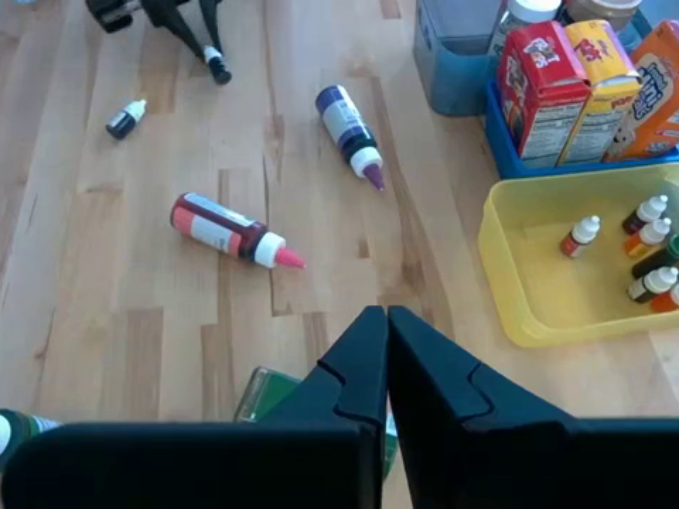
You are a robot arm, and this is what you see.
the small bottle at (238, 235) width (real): 3.2cm.
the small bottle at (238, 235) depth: 37.0cm.
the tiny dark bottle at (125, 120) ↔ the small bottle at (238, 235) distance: 18.8cm.
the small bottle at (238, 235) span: 11.9cm.
